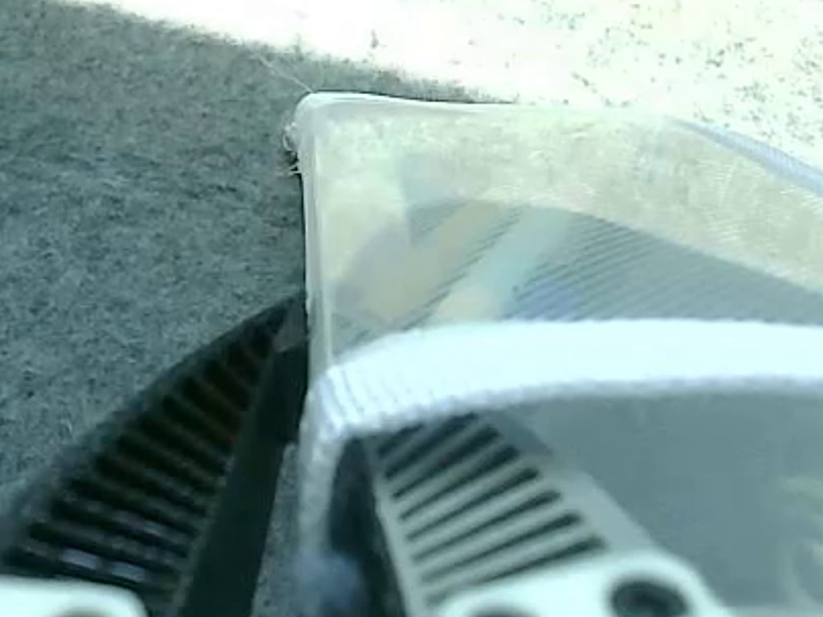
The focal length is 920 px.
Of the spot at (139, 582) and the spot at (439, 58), the spot at (439, 58) is lower.
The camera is 0.276 m above the floor.
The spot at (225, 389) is 0.155 m above the floor.
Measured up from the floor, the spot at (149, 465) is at 0.169 m.
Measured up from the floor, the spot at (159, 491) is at 0.172 m.
